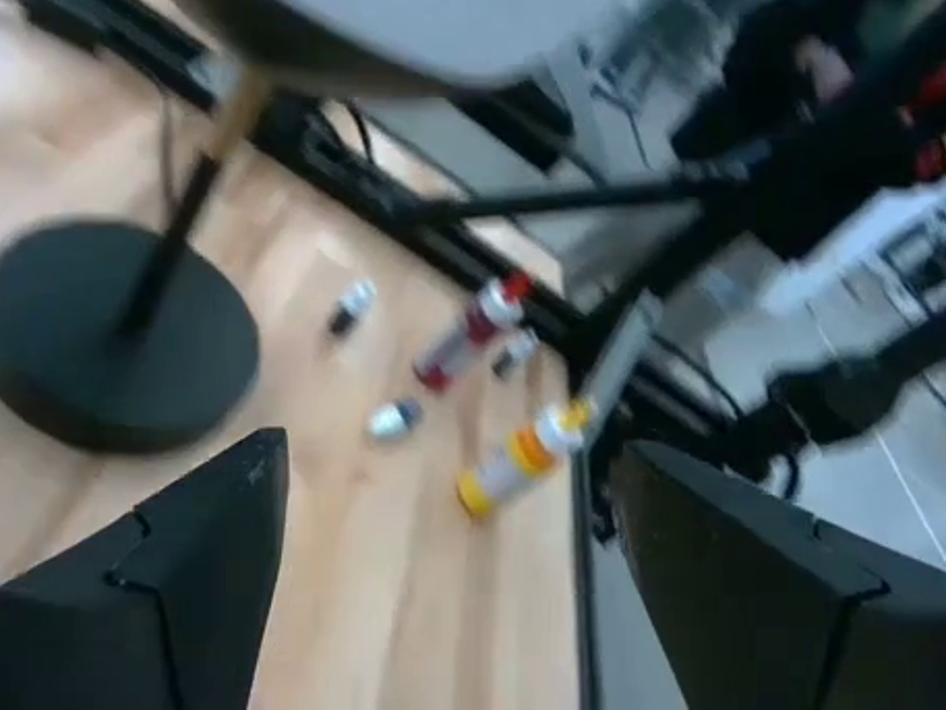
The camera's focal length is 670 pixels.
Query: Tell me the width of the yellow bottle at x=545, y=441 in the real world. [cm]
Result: 3.3 centimeters
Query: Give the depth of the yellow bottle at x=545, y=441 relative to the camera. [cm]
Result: 42.3 centimeters
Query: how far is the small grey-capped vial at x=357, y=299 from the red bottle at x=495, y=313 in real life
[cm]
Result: 10.0 centimeters
